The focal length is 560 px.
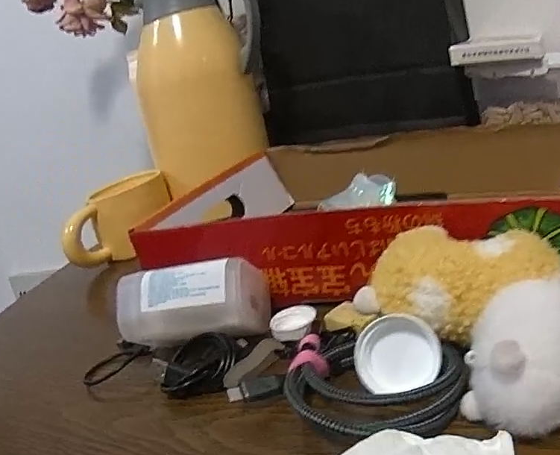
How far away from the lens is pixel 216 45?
610 millimetres

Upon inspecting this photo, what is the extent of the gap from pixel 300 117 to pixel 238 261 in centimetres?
43.1

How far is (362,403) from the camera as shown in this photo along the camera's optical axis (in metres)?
0.236

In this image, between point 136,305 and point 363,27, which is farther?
point 363,27

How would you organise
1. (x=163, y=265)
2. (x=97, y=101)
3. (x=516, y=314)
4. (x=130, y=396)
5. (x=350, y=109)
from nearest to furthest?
(x=516, y=314)
(x=130, y=396)
(x=163, y=265)
(x=350, y=109)
(x=97, y=101)

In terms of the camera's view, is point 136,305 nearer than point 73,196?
Yes

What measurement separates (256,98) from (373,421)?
49.0cm

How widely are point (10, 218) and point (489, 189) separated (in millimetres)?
1190

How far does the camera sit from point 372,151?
1.797 ft

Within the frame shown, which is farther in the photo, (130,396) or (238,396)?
(130,396)

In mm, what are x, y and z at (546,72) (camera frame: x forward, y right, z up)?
(525, 270, 176)

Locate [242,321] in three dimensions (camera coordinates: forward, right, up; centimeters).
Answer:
(32.0, -2.2, -5.4)

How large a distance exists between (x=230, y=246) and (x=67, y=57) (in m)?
0.843

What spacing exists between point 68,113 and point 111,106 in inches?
5.03

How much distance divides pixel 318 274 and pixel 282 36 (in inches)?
17.52

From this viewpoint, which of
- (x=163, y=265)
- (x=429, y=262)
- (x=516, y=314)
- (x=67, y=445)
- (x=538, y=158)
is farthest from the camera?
(x=538, y=158)

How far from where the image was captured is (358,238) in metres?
0.333

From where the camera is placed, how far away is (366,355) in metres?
0.258

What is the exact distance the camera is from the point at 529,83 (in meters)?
0.550

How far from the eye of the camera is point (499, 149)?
1.600ft

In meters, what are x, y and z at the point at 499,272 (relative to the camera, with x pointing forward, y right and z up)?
(0.247, 0.103, -0.020)

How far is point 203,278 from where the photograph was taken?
0.322 metres

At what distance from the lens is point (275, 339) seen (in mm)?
342
